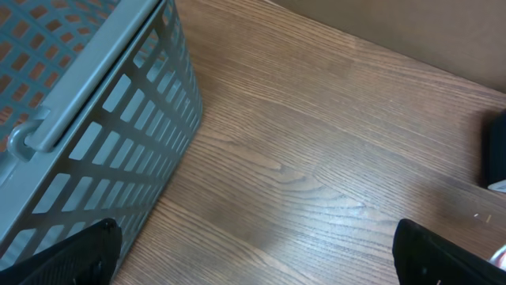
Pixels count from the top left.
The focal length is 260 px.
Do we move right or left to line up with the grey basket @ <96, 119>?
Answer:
Left
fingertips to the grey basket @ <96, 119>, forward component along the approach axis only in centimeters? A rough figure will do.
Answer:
7 cm
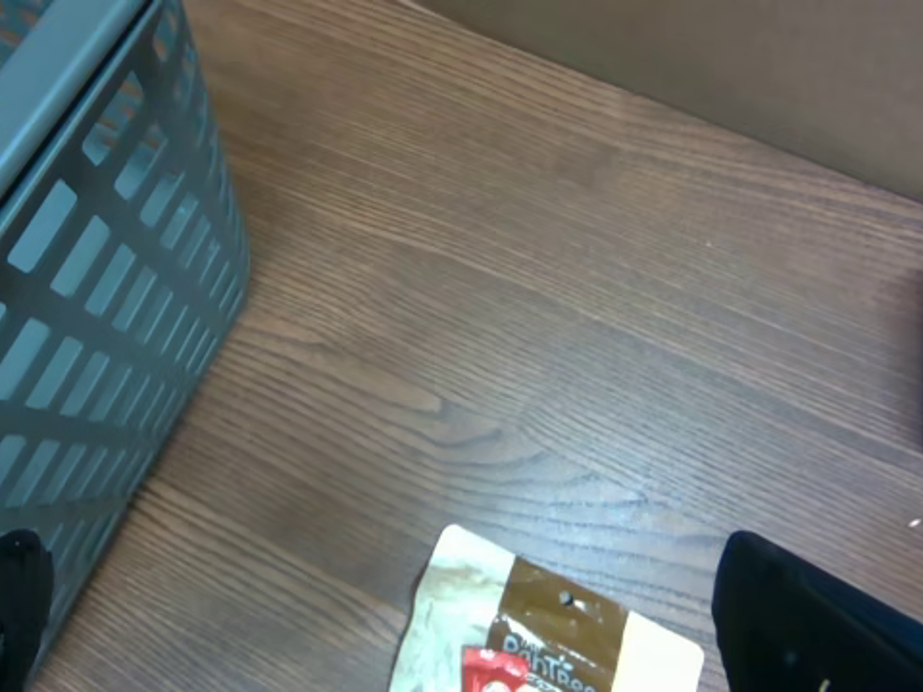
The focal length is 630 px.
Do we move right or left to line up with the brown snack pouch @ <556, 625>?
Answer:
Right
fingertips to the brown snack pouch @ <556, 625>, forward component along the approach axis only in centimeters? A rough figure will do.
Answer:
17 cm
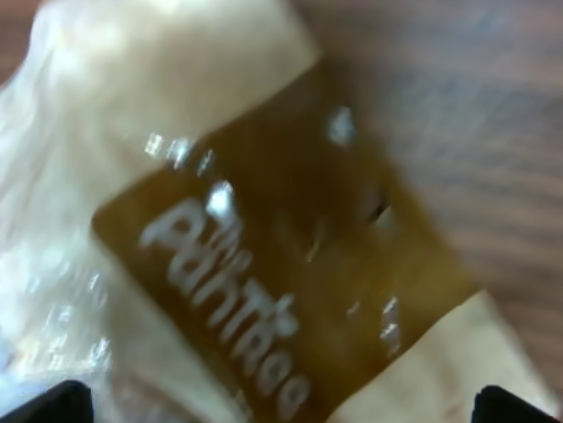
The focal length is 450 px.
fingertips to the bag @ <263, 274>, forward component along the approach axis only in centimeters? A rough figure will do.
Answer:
3 cm
